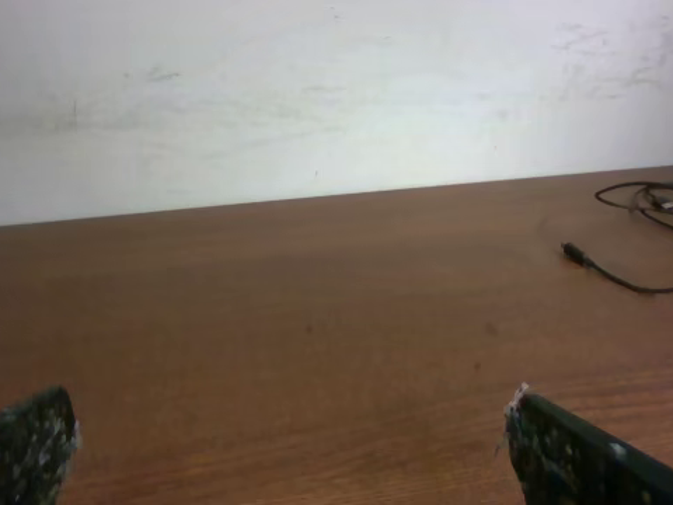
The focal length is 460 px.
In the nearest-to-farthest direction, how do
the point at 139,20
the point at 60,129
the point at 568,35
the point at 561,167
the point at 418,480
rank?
the point at 418,480 < the point at 139,20 < the point at 60,129 < the point at 568,35 < the point at 561,167

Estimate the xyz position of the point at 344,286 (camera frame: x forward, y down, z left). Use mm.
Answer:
(442, 33, -7)

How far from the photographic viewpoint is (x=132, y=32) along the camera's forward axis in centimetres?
49.0

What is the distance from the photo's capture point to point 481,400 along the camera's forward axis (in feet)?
1.06

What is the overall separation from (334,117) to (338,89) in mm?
35

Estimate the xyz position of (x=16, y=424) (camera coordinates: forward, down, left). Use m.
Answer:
(0.071, 0.028, 0.053)

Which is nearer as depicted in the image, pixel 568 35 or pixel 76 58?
pixel 76 58

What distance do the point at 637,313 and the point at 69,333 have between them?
0.49 m

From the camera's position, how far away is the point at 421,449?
287 mm

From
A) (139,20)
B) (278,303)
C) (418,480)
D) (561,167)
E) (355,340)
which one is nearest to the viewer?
(418,480)

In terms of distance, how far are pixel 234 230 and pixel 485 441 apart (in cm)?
35.8

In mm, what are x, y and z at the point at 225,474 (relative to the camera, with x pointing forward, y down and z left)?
(267, 133, 67)

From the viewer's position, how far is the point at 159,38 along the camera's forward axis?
1.638 ft

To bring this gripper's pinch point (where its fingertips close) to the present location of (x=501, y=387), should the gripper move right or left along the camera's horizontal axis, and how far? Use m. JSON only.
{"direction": "right", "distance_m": 0.125}

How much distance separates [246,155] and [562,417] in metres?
0.55

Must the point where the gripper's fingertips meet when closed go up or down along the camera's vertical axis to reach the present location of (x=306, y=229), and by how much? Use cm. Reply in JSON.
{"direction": "up", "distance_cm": 6.2}

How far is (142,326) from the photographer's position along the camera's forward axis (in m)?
0.38

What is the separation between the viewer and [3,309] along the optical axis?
39.8 centimetres

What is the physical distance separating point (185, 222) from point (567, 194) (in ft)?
1.69

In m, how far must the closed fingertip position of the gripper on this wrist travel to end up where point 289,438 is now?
0.21

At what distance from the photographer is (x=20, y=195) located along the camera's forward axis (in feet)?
1.77

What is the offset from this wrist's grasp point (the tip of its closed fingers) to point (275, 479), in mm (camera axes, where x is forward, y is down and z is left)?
(171, 100, 28)

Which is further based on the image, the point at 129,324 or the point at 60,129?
the point at 60,129

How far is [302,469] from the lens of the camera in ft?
0.89

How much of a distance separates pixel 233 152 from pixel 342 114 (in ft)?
0.49

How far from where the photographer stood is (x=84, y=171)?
0.55 m

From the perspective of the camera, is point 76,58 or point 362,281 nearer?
point 362,281
